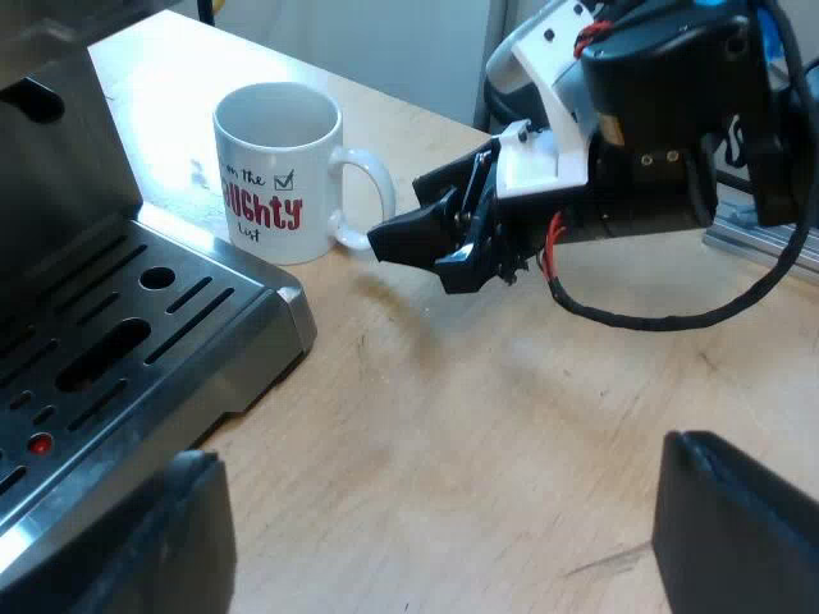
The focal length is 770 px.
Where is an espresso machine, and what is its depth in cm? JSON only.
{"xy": [146, 331], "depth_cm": 41.0}
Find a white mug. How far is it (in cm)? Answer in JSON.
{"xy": [283, 154], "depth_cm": 46.6}
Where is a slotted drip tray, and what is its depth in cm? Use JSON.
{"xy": [126, 307], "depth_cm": 41.4}
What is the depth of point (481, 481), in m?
0.425
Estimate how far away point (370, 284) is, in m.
0.526
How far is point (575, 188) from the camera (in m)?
0.391
